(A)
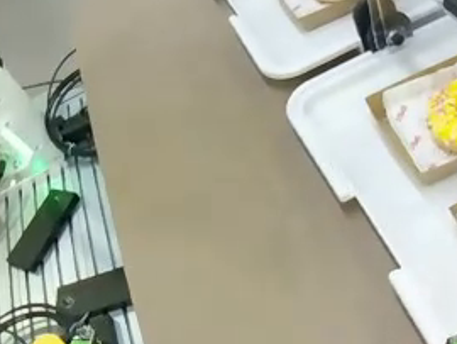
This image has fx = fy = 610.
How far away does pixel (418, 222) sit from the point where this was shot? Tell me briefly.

22.2in, roughly.

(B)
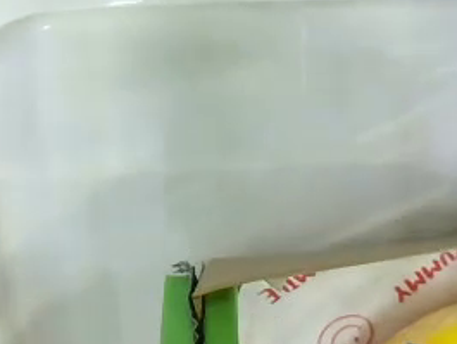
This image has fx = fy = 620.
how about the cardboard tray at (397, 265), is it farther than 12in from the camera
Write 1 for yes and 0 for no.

0

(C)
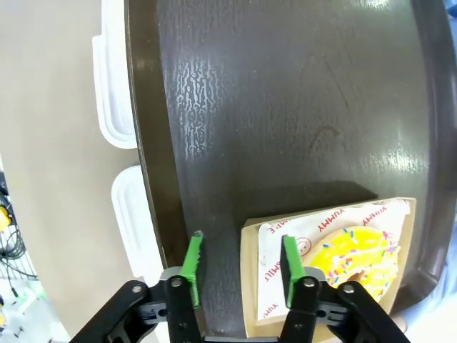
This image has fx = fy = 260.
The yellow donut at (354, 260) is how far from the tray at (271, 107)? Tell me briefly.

Roughly 4.9in.

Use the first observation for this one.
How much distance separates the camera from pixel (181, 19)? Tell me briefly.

About 37.6in.

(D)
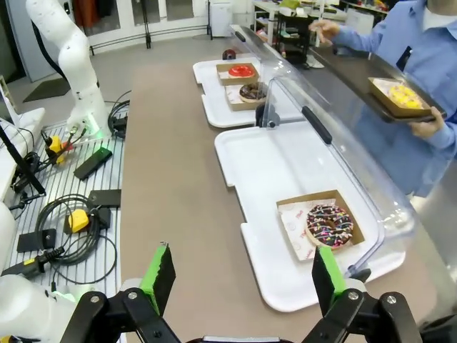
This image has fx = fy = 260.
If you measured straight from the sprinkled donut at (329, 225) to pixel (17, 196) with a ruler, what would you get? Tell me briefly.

Roughly 39.7in in a straight line.

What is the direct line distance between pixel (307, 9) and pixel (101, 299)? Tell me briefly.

Estimated: 138.3in.

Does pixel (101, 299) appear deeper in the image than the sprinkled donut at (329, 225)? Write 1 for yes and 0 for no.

0

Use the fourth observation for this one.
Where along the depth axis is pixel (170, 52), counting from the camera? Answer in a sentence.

I'd estimate 125.3in.

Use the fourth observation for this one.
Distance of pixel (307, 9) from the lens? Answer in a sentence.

Its depth is about 105.1in.

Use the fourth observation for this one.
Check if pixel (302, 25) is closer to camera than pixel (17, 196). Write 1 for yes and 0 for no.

0

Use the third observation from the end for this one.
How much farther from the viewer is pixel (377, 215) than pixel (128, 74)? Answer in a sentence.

The gap is 1.0in.

